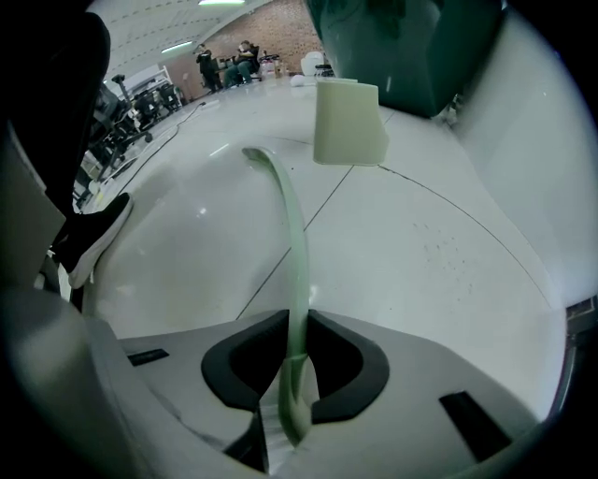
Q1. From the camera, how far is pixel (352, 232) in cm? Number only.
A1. 15.5

